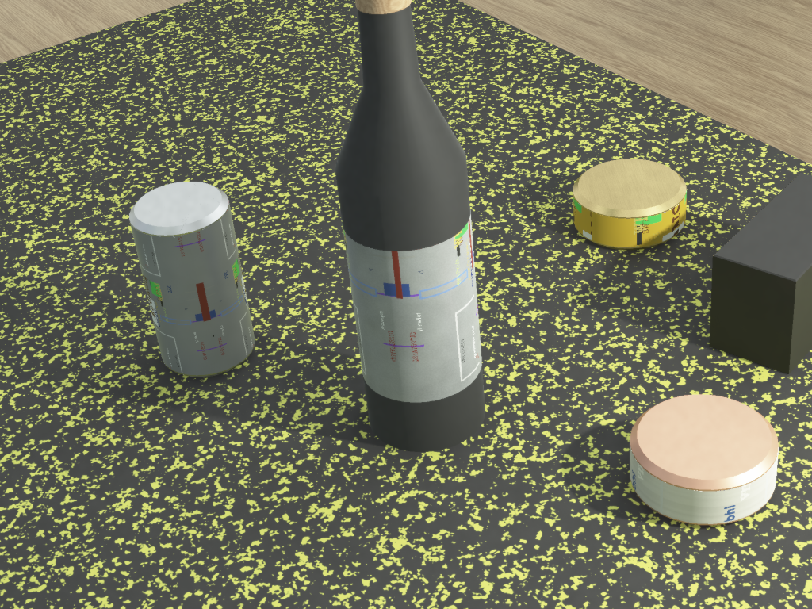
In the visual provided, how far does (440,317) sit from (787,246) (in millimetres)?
241

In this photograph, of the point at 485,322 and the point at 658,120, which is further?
the point at 658,120

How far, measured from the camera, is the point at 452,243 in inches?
32.03

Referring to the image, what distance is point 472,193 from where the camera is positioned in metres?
1.148

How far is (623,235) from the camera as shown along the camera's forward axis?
1.047m

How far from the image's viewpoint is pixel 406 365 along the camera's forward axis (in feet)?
2.793

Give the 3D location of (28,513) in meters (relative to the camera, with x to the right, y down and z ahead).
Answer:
(-0.233, 0.129, 0.875)

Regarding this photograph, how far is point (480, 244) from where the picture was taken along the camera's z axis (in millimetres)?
1083

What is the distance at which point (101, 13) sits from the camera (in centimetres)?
340.8

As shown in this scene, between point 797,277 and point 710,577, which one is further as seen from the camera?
point 797,277

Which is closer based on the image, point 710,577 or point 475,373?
point 710,577

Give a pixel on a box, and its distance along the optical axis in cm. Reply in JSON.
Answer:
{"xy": [767, 283], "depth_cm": 89.3}

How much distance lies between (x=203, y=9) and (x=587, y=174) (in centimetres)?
60.4

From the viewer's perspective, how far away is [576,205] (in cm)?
106.8

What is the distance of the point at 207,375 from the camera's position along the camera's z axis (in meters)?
0.969

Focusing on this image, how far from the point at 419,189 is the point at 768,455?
25.0 cm

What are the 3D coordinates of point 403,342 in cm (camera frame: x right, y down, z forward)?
(-0.2, 2.2, 84.1)

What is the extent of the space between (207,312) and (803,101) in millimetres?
2023
